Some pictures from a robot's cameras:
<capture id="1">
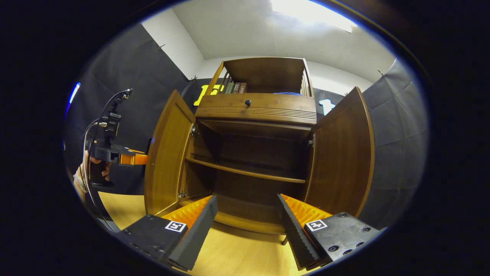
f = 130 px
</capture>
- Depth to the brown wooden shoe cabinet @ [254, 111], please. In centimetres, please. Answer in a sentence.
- The distance between the lens and the brown wooden shoe cabinet @ [254, 111] is 49.9 cm.
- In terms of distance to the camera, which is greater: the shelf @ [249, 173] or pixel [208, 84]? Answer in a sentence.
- Between the shelf @ [249, 173] and pixel [208, 84], the greater distance from the camera belongs to pixel [208, 84].
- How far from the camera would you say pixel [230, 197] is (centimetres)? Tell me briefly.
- The camera sees pixel [230, 197] at a depth of 78.6 cm.
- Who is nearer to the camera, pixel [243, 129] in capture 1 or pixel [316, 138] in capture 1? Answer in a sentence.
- Of pixel [243, 129] in capture 1 and pixel [316, 138] in capture 1, the shallower in depth is pixel [316, 138] in capture 1.
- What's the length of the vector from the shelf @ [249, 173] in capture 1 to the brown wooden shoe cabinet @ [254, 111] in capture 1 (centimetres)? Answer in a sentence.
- The 3D distance between the shelf @ [249, 173] in capture 1 and the brown wooden shoe cabinet @ [254, 111] in capture 1 comes to 28.8 cm.
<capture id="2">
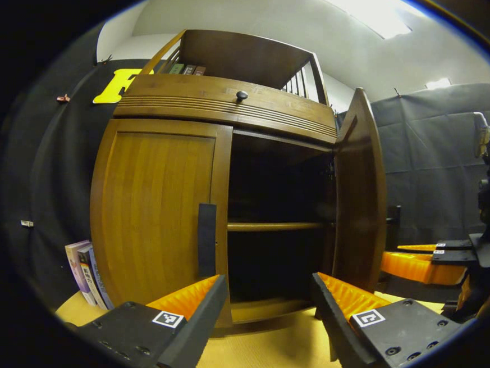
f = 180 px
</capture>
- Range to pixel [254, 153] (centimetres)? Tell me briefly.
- The z-distance from the camera to pixel [254, 153] is 54.6 cm.
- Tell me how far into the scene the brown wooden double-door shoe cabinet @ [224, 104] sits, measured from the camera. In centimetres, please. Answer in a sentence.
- The range from the camera to the brown wooden double-door shoe cabinet @ [224, 104] is 36.8 cm.
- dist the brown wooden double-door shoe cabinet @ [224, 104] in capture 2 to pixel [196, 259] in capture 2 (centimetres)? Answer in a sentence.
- The brown wooden double-door shoe cabinet @ [224, 104] in capture 2 and pixel [196, 259] in capture 2 are 36.7 cm apart.
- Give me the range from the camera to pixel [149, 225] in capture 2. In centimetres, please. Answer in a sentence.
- The distance between the lens and pixel [149, 225] in capture 2 is 28.3 cm.
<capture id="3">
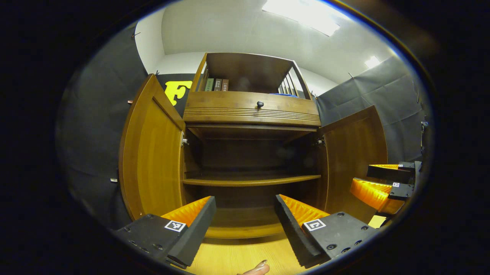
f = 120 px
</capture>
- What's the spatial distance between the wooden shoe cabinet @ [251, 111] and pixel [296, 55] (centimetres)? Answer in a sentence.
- The estimated distance from pixel [296, 55] to the wooden shoe cabinet @ [251, 111] is 215.8 cm.
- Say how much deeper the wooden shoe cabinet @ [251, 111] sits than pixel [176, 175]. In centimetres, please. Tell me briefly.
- Depth-wise, the wooden shoe cabinet @ [251, 111] exceeds pixel [176, 175] by 10.9 cm.
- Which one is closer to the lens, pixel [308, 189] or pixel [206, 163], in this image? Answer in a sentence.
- Out of pixel [308, 189] and pixel [206, 163], closest to the camera is pixel [308, 189].
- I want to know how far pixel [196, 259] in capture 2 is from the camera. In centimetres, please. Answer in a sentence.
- In camera coordinates, pixel [196, 259] in capture 2 has a depth of 29.6 cm.
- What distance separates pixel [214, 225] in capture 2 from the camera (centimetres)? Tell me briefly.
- The depth of pixel [214, 225] in capture 2 is 28.8 cm.
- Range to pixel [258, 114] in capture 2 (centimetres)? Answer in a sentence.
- Relative to the camera, pixel [258, 114] in capture 2 sits at a depth of 38.8 cm.
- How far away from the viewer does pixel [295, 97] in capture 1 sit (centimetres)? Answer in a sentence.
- The camera sees pixel [295, 97] in capture 1 at a depth of 47.5 cm.
